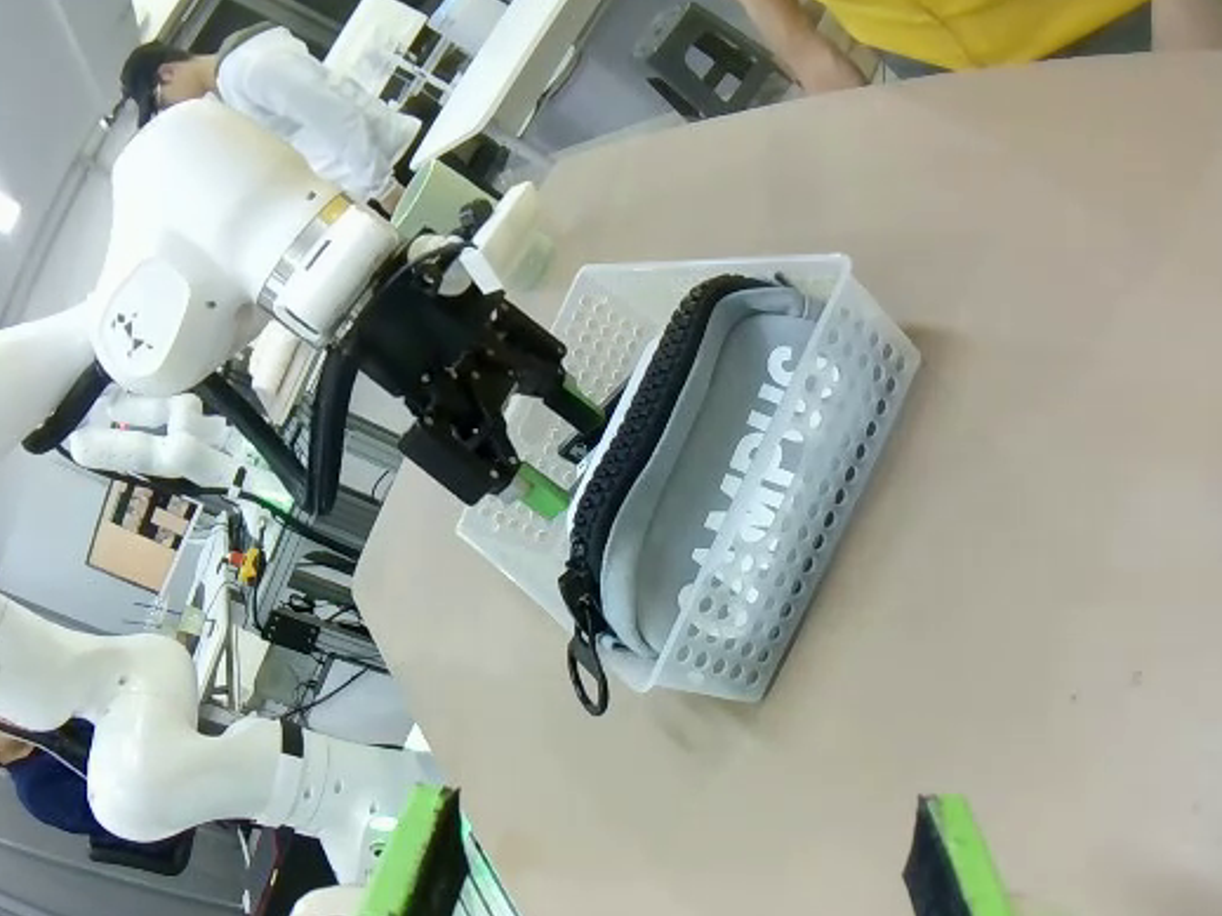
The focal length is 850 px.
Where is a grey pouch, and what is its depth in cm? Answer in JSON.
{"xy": [651, 483], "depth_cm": 39.0}
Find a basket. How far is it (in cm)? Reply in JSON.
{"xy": [825, 413], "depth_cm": 37.3}
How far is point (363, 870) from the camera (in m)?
0.855
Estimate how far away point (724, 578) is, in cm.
37.2
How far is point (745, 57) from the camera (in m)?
2.119
